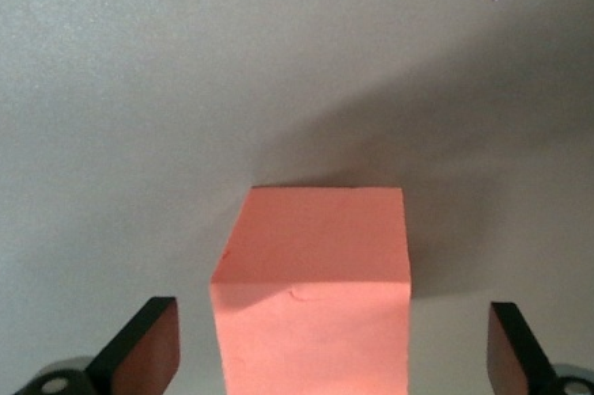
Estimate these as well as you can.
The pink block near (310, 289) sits 15 millimeters from the gripper's fingertips.
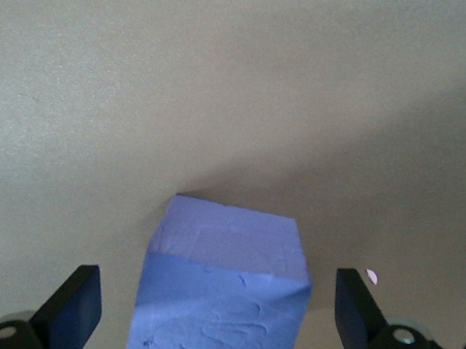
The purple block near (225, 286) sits 25 millimeters from the gripper's fingertips.
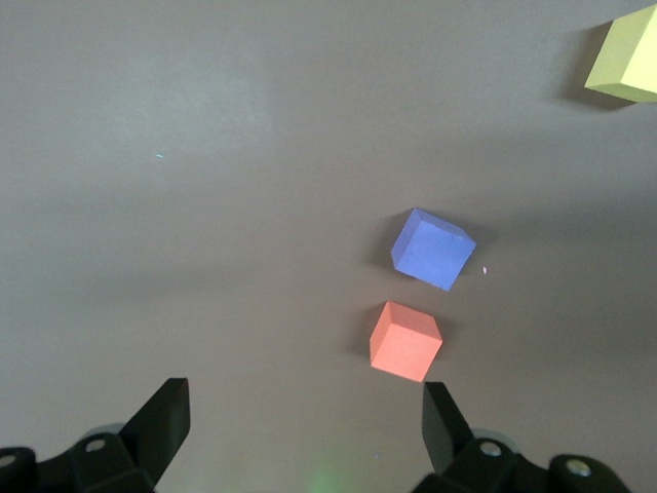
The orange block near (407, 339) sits 298 millimeters from the gripper's fingertips.
